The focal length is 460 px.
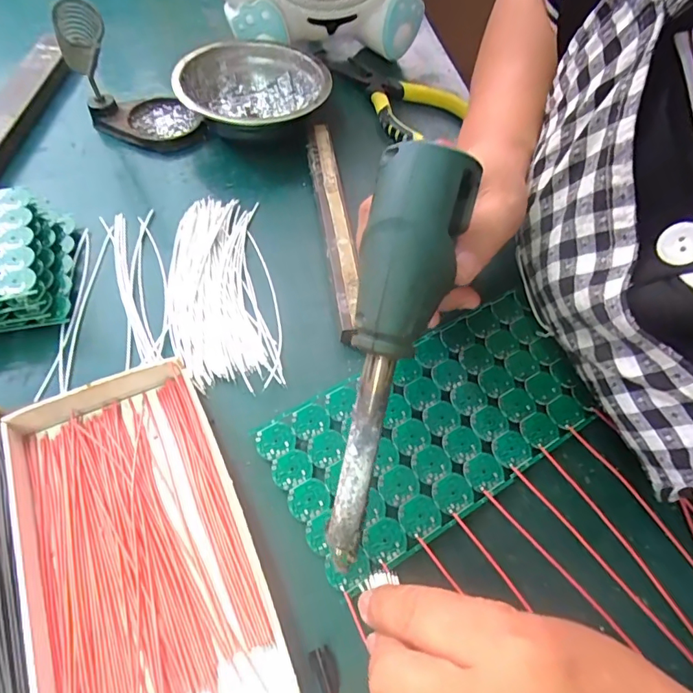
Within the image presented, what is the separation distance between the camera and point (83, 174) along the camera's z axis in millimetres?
372

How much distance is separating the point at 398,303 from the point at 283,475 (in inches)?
4.66

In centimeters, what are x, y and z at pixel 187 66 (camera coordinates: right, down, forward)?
(-12.8, -22.6, 37.0)

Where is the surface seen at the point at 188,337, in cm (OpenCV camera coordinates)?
(-10.0, -0.6, 29.0)

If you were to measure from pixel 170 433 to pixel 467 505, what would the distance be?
0.166 m

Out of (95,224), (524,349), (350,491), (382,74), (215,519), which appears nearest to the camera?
(350,491)

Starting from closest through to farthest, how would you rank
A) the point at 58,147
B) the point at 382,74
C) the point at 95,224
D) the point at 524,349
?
the point at 524,349, the point at 95,224, the point at 58,147, the point at 382,74

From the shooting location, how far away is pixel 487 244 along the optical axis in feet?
0.722

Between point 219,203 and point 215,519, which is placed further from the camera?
point 219,203

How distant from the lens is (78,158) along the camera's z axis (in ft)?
1.239

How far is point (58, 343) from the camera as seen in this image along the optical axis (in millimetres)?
288

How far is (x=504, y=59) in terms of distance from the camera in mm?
303

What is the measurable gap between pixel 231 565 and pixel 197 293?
0.172 m

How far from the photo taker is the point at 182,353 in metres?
0.286

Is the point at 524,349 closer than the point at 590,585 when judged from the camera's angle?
No

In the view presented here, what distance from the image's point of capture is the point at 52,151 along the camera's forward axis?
14.54 inches

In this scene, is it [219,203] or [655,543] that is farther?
[219,203]

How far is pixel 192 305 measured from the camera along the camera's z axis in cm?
30.2

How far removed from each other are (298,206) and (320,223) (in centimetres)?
3.3

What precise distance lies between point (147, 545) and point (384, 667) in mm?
125

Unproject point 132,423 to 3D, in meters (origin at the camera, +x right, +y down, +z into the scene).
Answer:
(-0.120, 0.044, 0.258)

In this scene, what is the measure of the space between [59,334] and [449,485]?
25.4 cm

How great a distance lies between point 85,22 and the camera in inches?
11.98
